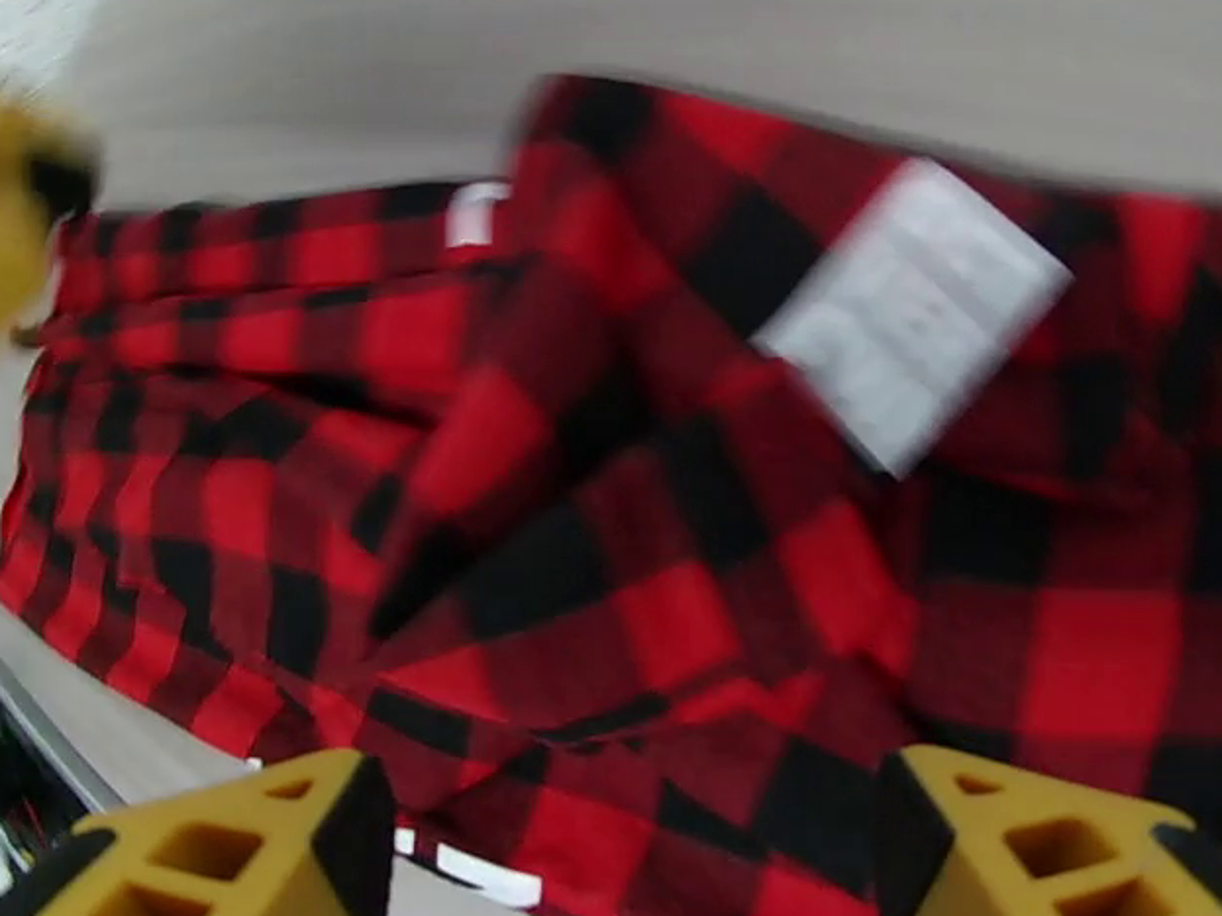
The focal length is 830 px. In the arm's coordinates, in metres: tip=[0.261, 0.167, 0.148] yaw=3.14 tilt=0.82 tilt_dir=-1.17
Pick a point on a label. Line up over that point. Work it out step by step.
Label: at (916, 305)
Where the gripper would land: (834, 695)
Offset right in the image ≈ 0.027 m
Offset up in the image ≈ 0.098 m
Image right, in the arm's axes = (cos(yaw), sin(yaw)) = (cos(3.14), sin(3.14)) = (-1.000, 0.002)
Image up, in the arm's axes = (-sin(yaw), cos(yaw)) = (-0.002, -1.000)
Move = offset right × image right + offset up × image up = 0.027 × (-1.000, 0.002) + 0.098 × (-0.002, -1.000) = (-0.027, -0.098) m
New position = tip + move = (0.261, 0.167) + (-0.027, -0.098) = (0.234, 0.069) m
Length of the move = √((-0.027)² + (-0.098)²) = 0.102 m
Already lined up (within 0.02 m)? 0.102 ≥ 0.02, so no
